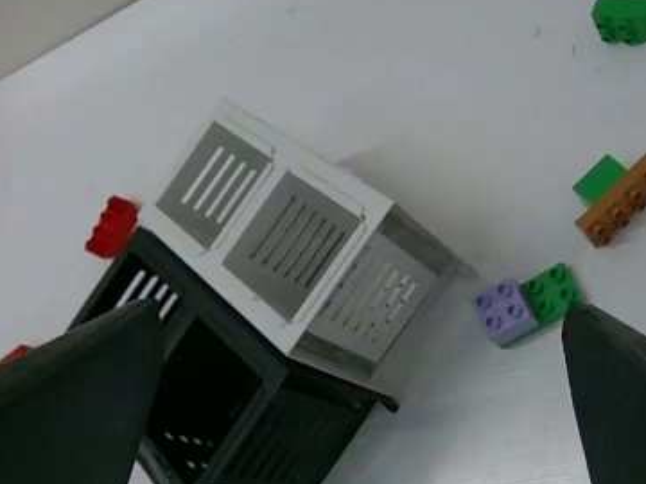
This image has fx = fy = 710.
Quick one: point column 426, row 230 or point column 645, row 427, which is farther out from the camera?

point column 426, row 230

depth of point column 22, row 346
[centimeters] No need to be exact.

76 centimetres

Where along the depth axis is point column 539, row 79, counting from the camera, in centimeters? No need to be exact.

52 centimetres

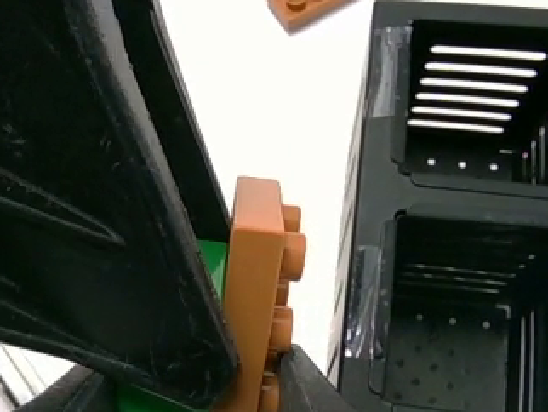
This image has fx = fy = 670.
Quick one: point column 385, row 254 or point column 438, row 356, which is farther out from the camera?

point column 438, row 356

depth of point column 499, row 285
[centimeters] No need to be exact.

32 centimetres

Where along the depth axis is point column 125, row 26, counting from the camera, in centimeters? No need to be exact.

14 centimetres

